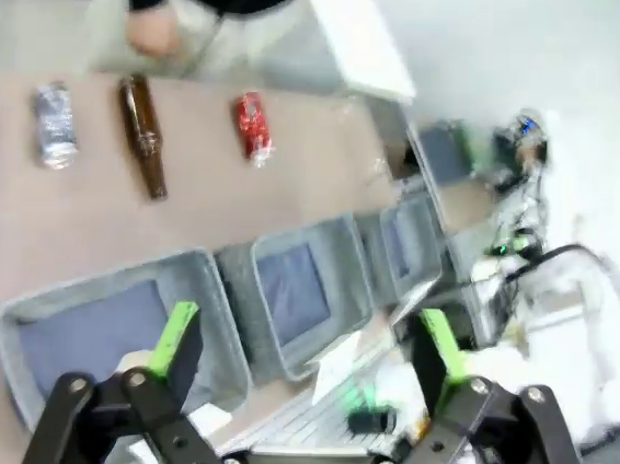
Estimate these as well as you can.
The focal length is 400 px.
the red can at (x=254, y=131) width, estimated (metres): 0.05
